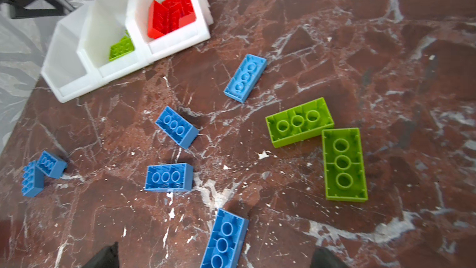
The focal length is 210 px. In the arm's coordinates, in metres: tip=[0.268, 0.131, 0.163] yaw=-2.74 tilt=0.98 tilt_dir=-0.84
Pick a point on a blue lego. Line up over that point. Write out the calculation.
Blue lego: at (224, 246)
Spot straight below the gripper: (274, 246)
Offset right in the image ≈ -0.050 m
Offset up in the image ≈ 0.000 m
Image right, in the arm's axes = (cos(yaw), sin(yaw)) = (cos(-2.74), sin(-2.74)) = (-0.920, -0.391)
Image up, in the arm's axes = (-sin(yaw), cos(yaw)) = (0.391, -0.920)
Move = offset right · image right + offset up · image up = -0.050 · (-0.920, -0.391) + 0.000 · (0.391, -0.920) = (0.046, 0.020) m
Target = tip + move = (0.268, 0.131) + (0.046, 0.020) = (0.314, 0.151) m
Distance to move = √(0.046² + 0.020²) = 0.050 m
Lined up before moving (within 0.02 m)? 0.050 ≥ 0.02, so no
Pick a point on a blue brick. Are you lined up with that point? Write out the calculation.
Blue brick: at (241, 84)
Spot straight below the gripper: (274, 246)
Offset right in the image ≈ -0.017 m
Offset up in the image ≈ 0.190 m
Image right, in the arm's axes = (cos(yaw), sin(yaw)) = (cos(-2.74), sin(-2.74)) = (-0.920, -0.391)
Image up, in the arm's axes = (-sin(yaw), cos(yaw)) = (0.391, -0.920)
Move = offset right · image right + offset up · image up = -0.017 · (-0.920, -0.391) + 0.190 · (0.391, -0.920) = (0.090, -0.168) m
Target = tip + move = (0.268, 0.131) + (0.090, -0.168) = (0.358, -0.037) m
Distance to move = √(0.090² + (-0.168)²) = 0.191 m
Lined up (within 0.02 m)? 0.191 ≥ 0.02, so no
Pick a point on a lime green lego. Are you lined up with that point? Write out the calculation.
Lime green lego: at (298, 123)
Spot straight below the gripper: (274, 246)
Offset right in the image ≈ 0.045 m
Offset up in the image ≈ 0.119 m
Image right, in the arm's axes = (cos(yaw), sin(yaw)) = (cos(-2.74), sin(-2.74)) = (-0.920, -0.391)
Image up, in the arm's axes = (-sin(yaw), cos(yaw)) = (0.391, -0.920)
Move = offset right · image right + offset up · image up = 0.045 · (-0.920, -0.391) + 0.119 · (0.391, -0.920) = (0.005, -0.127) m
Target = tip + move = (0.268, 0.131) + (0.005, -0.127) = (0.273, 0.004) m
Distance to move = √(0.005² + (-0.127)²) = 0.127 m
Lined up (within 0.02 m)? 0.127 ≥ 0.02, so no
